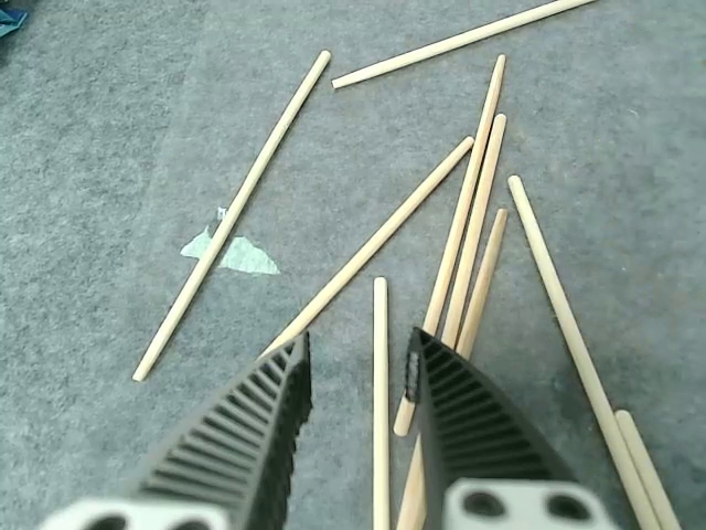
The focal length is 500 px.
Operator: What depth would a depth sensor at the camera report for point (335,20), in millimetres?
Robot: Approximately 289 millimetres
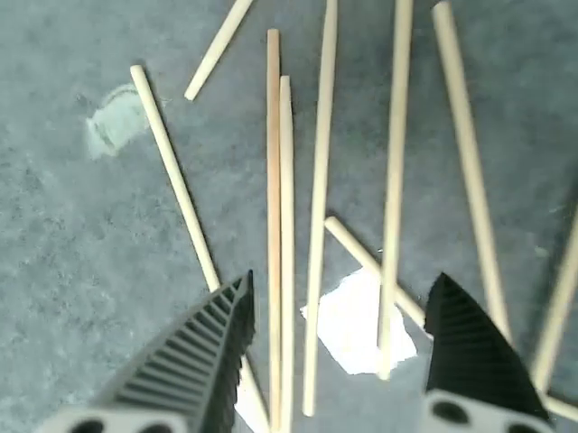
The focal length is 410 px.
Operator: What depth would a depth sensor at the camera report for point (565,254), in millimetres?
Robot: Approximately 172 millimetres
